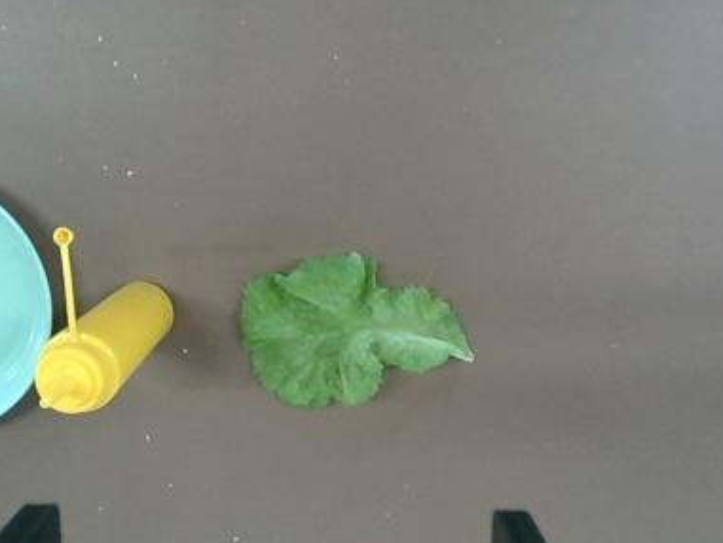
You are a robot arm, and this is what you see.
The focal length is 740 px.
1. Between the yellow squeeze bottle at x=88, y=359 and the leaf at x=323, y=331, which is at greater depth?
the leaf
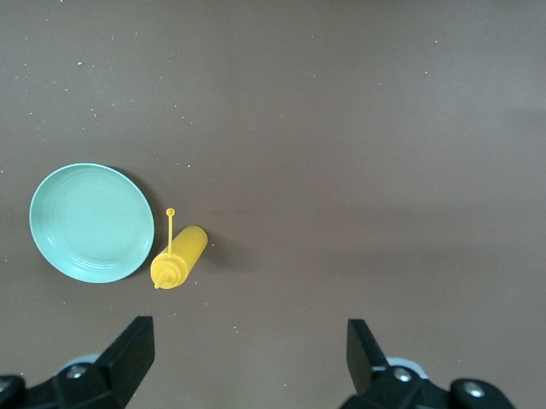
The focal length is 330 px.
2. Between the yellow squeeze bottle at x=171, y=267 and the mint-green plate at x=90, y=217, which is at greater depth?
the mint-green plate
